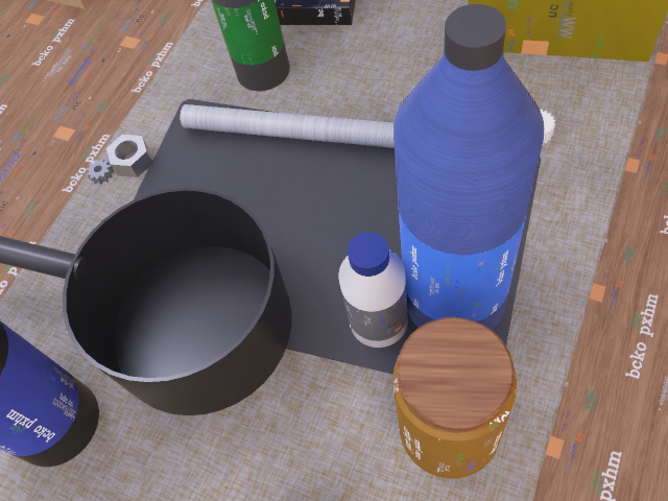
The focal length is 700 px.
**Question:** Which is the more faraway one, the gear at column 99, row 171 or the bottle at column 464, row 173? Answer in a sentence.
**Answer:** The farther one is the gear.

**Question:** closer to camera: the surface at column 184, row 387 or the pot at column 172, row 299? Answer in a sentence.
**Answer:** The nearer one is the surface at column 184, row 387.

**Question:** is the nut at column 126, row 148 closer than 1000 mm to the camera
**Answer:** yes

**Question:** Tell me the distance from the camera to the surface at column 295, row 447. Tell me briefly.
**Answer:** Estimated at 567 mm.

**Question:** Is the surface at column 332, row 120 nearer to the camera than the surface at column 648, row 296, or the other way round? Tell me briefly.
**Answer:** Going with the surface at column 332, row 120.

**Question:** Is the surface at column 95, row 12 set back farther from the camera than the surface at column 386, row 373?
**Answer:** yes

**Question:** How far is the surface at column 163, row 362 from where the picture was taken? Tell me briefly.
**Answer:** About 612 mm.

